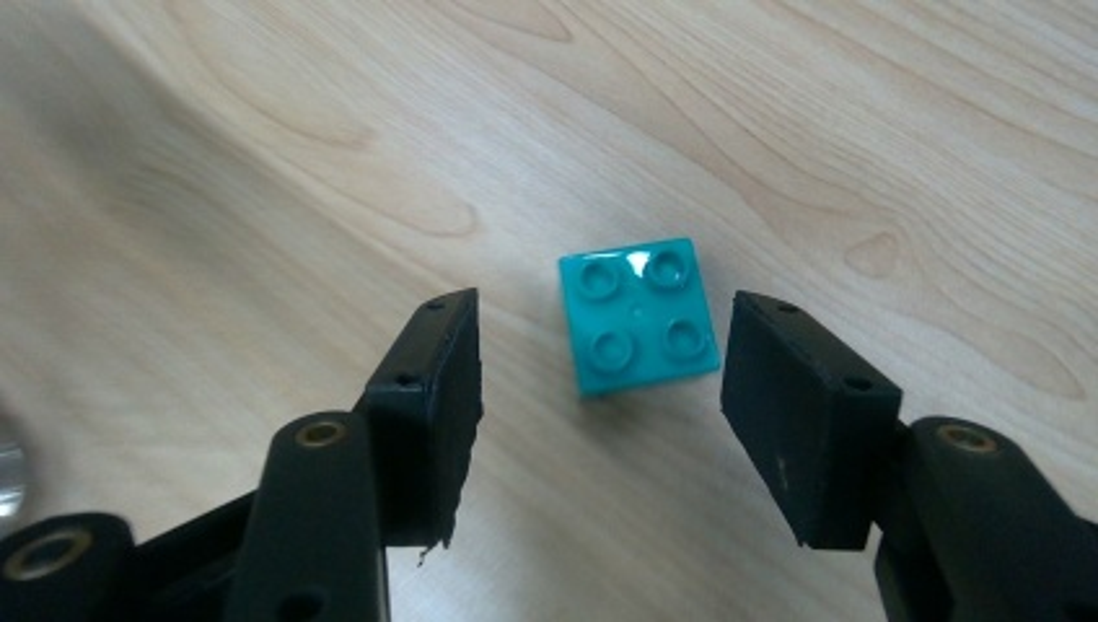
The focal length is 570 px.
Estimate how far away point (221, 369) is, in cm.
14.6
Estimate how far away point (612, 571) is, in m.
0.131
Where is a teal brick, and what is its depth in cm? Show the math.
Position in the image: (638, 314)
Edge pixels: (569, 327), (707, 304)
Span in the image = √((707 - 569)² + (327 - 304)²) = 140 px
True span ≈ 3.3 cm
Depth = focal length × true span / span in the image = 570 × 3.3 / 140 = 13.4 cm
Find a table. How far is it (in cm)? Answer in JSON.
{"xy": [257, 156], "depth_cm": 16.1}
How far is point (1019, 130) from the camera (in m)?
0.155
